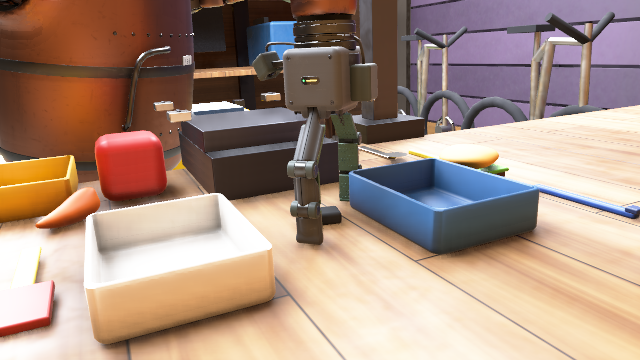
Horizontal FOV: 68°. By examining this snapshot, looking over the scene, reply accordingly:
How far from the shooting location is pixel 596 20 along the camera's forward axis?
112.29 inches

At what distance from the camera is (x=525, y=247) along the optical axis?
17.28 inches

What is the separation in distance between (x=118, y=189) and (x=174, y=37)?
43.9 centimetres

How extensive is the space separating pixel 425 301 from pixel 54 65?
2.495 feet

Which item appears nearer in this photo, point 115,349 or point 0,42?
point 115,349

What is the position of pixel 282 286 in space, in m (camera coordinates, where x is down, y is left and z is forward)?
(0.087, 0.031, 0.387)

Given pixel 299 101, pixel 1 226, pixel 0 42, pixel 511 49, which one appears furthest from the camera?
pixel 511 49

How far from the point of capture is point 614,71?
2.800m

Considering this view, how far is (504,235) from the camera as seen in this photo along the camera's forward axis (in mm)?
455

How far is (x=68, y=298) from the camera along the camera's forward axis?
38.4 centimetres

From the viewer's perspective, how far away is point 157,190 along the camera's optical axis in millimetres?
645

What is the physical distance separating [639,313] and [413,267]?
16.3 cm

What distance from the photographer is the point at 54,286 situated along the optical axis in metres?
0.391

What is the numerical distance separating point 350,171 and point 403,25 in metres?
4.528

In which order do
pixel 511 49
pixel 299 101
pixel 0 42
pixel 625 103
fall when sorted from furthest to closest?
pixel 511 49 > pixel 625 103 > pixel 0 42 > pixel 299 101

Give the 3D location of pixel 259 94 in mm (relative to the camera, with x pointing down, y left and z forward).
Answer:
(-910, 644, 5037)

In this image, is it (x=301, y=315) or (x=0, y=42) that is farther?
(x=0, y=42)

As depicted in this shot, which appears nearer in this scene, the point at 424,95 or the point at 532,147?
the point at 532,147

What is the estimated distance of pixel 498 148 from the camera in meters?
0.853

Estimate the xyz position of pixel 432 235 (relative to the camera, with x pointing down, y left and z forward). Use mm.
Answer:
(50, -101, 426)

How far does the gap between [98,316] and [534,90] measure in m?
2.173

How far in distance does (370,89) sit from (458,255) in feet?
0.587

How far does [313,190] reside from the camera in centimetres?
44.6
